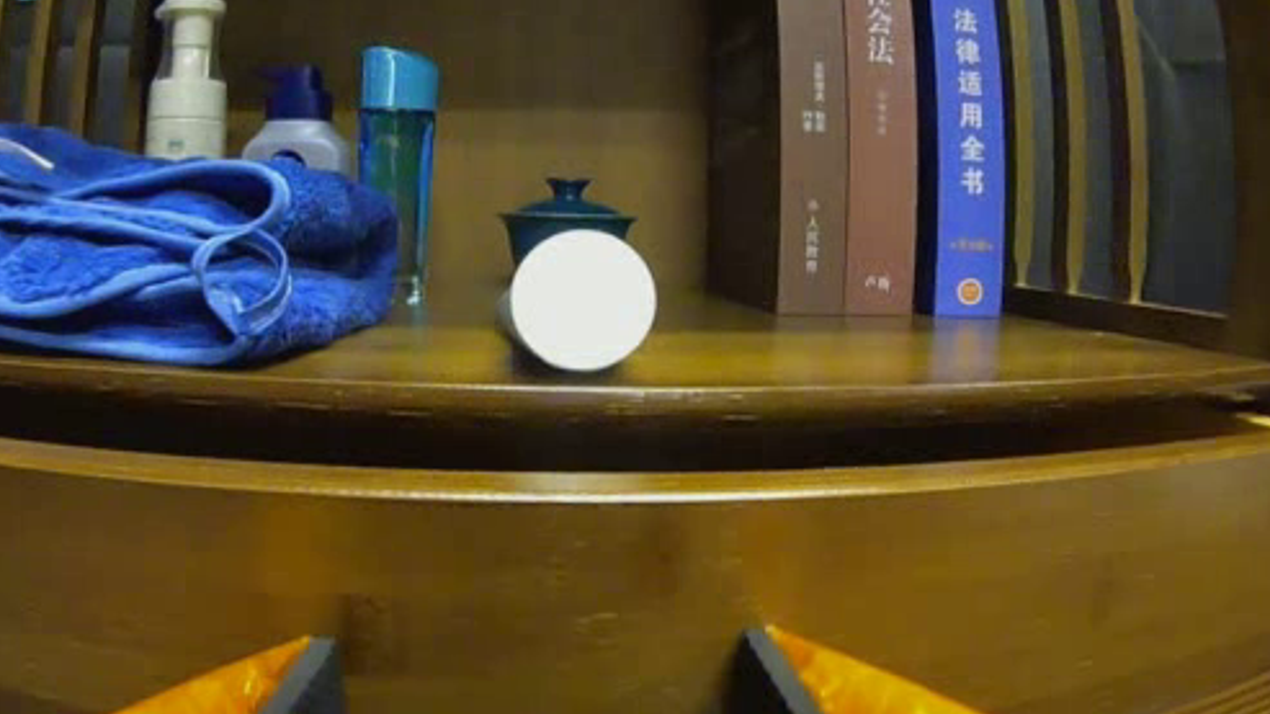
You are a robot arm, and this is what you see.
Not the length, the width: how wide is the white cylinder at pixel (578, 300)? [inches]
1.5 inches
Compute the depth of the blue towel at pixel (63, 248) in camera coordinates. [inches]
8.2 inches
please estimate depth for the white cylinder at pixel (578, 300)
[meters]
0.209 meters
